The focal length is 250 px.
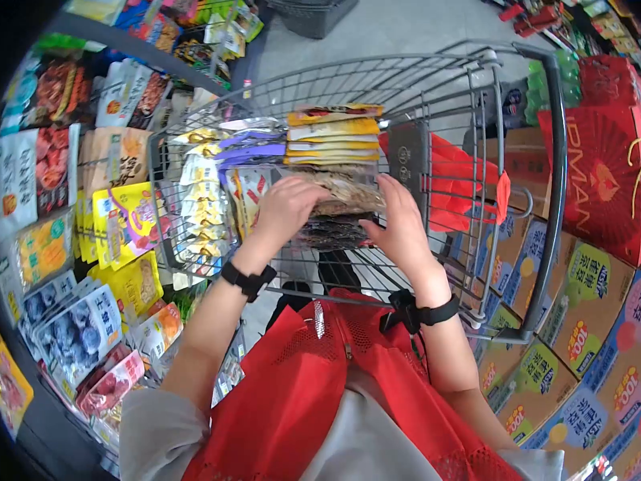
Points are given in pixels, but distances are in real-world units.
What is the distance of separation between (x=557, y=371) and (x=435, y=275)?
1.849ft

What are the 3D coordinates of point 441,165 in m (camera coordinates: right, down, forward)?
(0.227, -0.148, 0.420)

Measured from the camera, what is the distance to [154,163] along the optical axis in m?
0.492

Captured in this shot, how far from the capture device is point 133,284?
0.572 m

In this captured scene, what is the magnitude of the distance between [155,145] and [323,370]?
0.615 metres

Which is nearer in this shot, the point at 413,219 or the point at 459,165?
the point at 413,219

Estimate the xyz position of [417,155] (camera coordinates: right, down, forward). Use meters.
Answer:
(0.198, -0.181, 0.467)

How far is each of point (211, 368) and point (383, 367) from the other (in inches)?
9.15

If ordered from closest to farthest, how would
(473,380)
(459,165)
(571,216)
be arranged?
(473,380) < (459,165) < (571,216)

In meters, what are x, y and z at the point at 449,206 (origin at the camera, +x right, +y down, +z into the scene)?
(0.272, -0.076, 0.470)

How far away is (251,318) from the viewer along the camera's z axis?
145.6cm

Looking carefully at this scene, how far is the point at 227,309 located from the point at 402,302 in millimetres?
253

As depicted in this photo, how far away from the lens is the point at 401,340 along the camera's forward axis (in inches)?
17.45

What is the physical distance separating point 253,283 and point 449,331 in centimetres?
29.0

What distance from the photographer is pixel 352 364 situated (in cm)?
30.0

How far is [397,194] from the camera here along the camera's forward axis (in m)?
0.332

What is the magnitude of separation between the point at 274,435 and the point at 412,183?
0.502 m

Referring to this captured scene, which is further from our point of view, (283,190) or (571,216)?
(571,216)

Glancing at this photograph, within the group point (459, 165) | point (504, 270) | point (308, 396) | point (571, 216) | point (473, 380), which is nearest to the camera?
point (308, 396)

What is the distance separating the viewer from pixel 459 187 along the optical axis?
0.437 m

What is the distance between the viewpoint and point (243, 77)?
3.027 feet

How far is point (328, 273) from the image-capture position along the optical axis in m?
1.267
